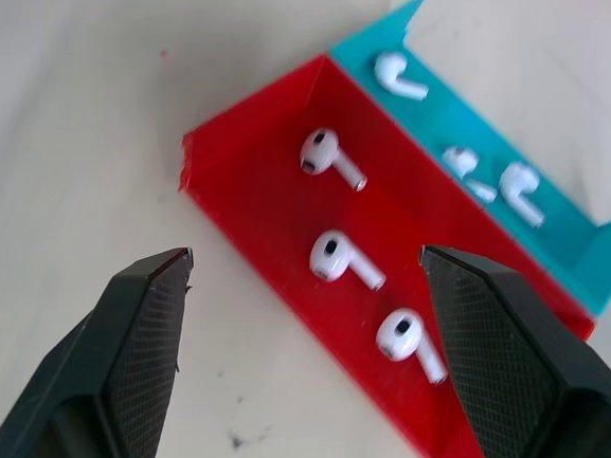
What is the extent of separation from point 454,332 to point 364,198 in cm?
13.0

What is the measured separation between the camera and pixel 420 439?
17.0cm

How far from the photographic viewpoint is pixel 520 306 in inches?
2.76

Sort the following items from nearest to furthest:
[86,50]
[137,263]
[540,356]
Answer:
[540,356], [137,263], [86,50]

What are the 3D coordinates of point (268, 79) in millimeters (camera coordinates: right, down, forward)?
(-20, -80, 224)

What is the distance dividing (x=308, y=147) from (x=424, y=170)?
5.6cm

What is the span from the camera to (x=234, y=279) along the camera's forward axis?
174 millimetres

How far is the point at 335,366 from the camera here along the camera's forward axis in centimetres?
17.4

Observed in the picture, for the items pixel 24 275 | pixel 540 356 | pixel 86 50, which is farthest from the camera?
pixel 86 50

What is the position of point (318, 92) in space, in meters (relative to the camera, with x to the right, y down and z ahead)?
(0.006, -0.068, 0.209)

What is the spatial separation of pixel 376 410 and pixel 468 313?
4.17 inches

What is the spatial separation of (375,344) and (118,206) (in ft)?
0.41

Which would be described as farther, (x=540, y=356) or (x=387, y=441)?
(x=387, y=441)

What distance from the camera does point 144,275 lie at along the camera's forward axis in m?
0.08

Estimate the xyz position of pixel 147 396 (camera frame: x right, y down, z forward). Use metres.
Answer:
(-0.026, 0.028, 0.068)

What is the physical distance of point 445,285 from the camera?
3.64 inches

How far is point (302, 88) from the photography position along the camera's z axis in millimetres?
201

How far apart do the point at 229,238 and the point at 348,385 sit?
0.259 feet

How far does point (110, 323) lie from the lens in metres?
0.07

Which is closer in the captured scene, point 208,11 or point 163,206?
point 163,206

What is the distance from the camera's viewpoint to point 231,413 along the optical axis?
0.15 m

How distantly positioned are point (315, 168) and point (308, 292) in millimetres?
60

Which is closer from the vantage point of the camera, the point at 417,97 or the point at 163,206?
the point at 163,206
